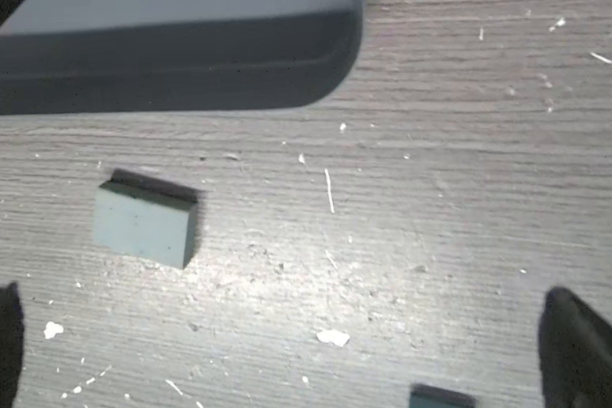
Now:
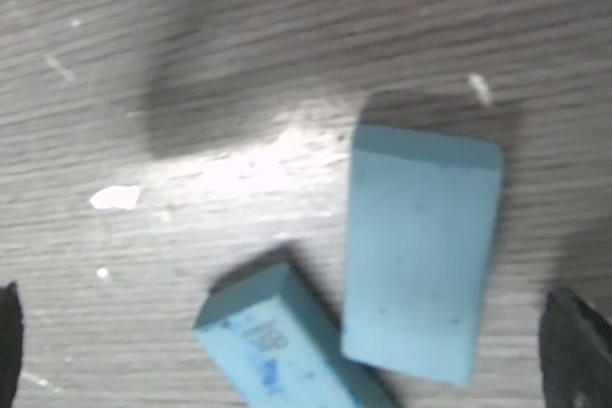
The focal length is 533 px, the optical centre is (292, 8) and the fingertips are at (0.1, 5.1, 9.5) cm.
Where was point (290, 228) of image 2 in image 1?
[434, 382]
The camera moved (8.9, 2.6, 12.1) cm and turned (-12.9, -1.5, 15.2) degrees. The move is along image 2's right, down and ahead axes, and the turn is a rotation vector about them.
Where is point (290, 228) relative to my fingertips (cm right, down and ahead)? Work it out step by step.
Match in image 1: (434, 382)
Lens distortion: small
Corrected for the turn = (434, 382) rotated by (12.9, 1.5, -15.2) degrees = (502, 184)
Disparity in x = 502 − 290 = 212 px
Pixels from centre = 502 − 292 = 210 px
Depth = (focal length × move right − pixels from centre × move ahead) / disparity = (533 × 8.9 − 210 × 12.1) / 212 = (4743.7 − 2541) / 212 = 2202.7 / 212 = 10.4 cm
Right of the camera ≈ 0.0 cm
Down from the camera ≈ 4.0 cm
From the fingertips = (right, down, depth) − fingertips = (0.0, 4.0, 10.4) − (0.1, 5.1, 9.5) = (-0.1, -1.1, 0.9) cm
Between the fingers? maybe
